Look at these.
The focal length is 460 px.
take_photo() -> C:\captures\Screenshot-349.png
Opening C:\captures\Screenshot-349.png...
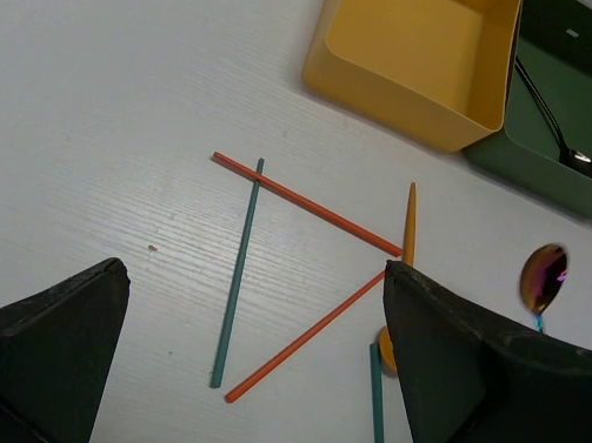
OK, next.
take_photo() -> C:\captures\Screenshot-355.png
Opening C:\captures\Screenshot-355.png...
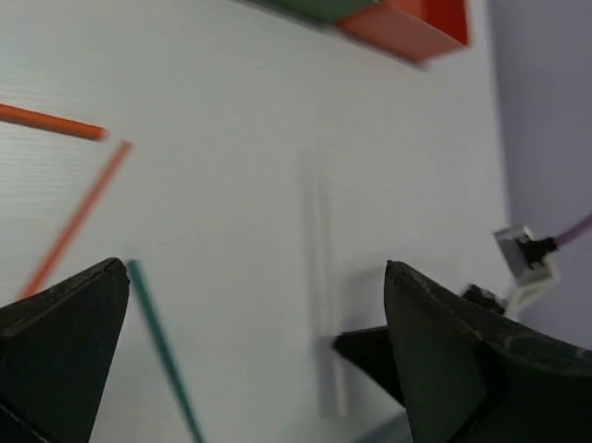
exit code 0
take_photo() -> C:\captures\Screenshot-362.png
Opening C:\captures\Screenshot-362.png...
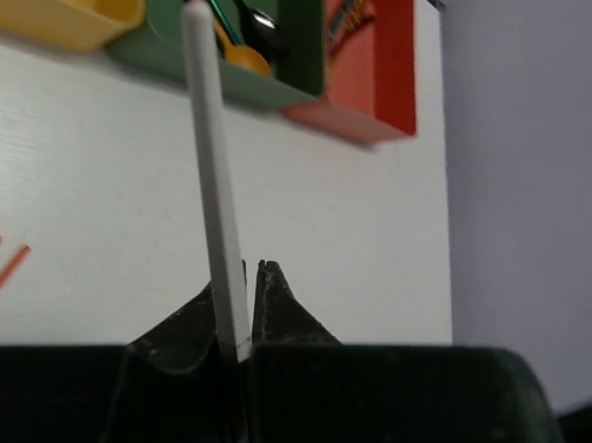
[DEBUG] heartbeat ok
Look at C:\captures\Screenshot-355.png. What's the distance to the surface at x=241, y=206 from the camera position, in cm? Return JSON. {"result_cm": 35.6}
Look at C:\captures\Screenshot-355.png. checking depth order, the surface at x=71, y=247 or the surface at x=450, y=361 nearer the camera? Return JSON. {"result": "surface at x=450, y=361"}
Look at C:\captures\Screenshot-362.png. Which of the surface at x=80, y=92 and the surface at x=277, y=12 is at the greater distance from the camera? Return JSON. {"result": "surface at x=277, y=12"}
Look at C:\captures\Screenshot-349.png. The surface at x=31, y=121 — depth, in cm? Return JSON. {"result_cm": 33.8}
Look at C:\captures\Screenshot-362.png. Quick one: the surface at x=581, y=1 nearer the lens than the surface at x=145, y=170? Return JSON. {"result": false}
